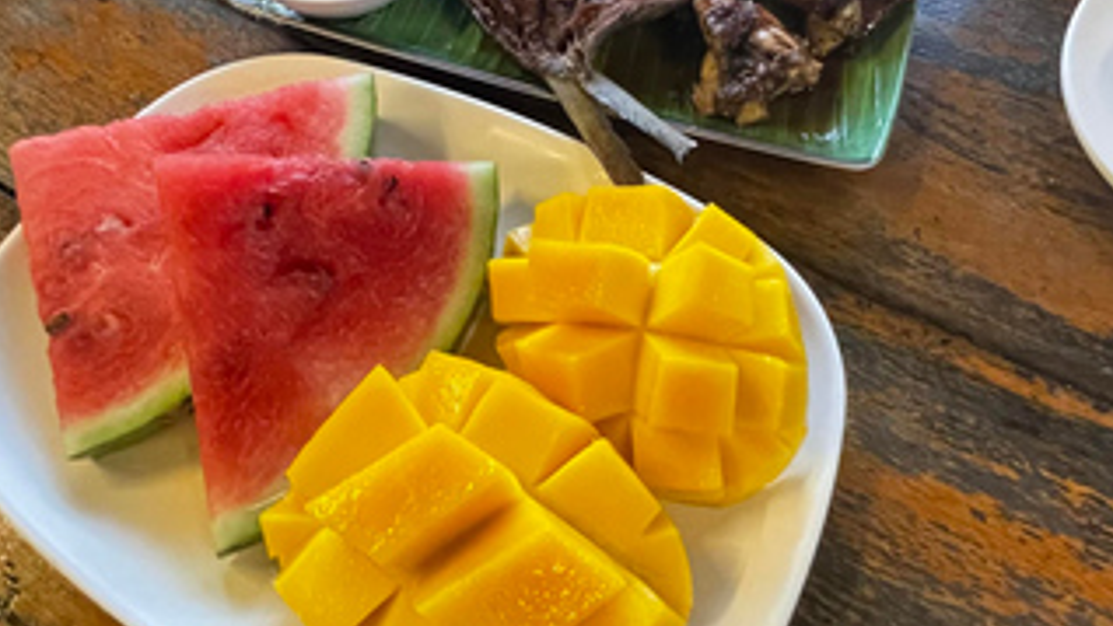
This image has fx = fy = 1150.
the watermelon slice at x=309, y=295 z distance from camera: 33.9 cm
extra depth of the spot at x=215, y=393 over the sliced mango at x=488, y=557: 5.5 cm
dist the sliced mango at x=488, y=557 to the watermelon slice at x=309, y=295: 11.7 cm
more distant: the spot at x=946, y=473 or the spot at x=999, y=134: the spot at x=999, y=134
the spot at x=974, y=106 depth from viewpoint: 44.0 cm
Euclidean the spot at x=999, y=134–the spot at x=974, y=106: 1.6 cm
